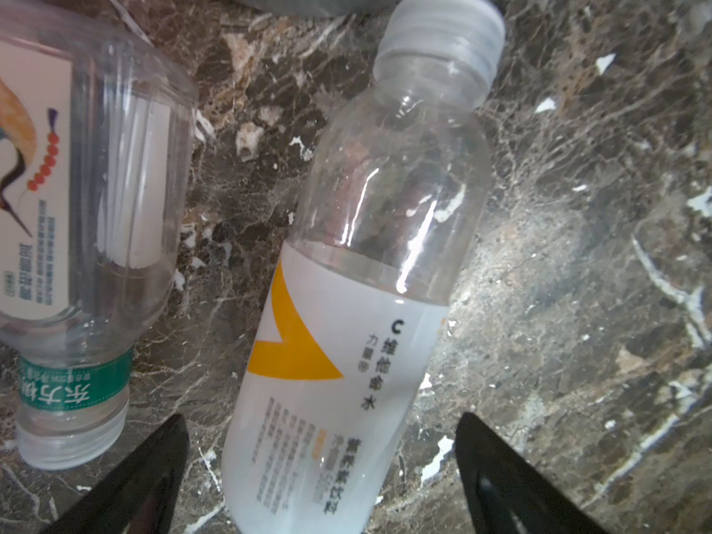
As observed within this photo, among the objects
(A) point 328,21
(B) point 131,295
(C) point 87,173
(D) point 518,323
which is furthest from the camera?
(D) point 518,323

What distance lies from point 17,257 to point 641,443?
0.302 meters

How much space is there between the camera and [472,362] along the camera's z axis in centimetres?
17.2

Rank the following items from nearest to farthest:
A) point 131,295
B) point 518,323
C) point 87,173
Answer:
1. point 87,173
2. point 131,295
3. point 518,323

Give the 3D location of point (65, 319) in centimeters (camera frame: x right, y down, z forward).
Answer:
(-9.9, 1.7, 9.1)

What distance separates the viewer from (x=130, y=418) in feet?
0.531

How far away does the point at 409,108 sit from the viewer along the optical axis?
0.095 m

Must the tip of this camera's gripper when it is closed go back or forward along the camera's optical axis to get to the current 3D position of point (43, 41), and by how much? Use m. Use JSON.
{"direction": "back", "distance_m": 0.024}

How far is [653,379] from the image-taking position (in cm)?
18.4

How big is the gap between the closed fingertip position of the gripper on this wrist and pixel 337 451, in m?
0.009

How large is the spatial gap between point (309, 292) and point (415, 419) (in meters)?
0.123

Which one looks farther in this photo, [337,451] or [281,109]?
[281,109]

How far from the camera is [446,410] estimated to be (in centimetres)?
17.8

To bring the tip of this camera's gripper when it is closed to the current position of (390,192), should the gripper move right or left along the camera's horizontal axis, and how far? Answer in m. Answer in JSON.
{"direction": "right", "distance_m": 0.023}

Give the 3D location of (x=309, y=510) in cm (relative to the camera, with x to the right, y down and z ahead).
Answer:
(-1.6, 7.4, 9.9)

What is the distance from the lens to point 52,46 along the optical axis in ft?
0.233

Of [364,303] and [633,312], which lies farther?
[633,312]

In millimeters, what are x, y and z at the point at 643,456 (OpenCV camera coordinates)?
(160, 99, 194)

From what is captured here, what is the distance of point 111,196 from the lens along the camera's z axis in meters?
0.088

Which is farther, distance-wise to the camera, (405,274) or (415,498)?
(415,498)

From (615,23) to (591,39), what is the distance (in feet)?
0.035

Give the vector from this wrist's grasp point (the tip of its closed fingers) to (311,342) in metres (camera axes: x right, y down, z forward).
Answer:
(-0.001, -0.027, -0.004)

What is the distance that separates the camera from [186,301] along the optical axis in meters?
0.150

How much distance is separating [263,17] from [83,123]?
89 millimetres

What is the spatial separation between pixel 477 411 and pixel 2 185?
223 mm

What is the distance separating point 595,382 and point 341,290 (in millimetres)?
169

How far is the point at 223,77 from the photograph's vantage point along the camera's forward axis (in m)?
0.129
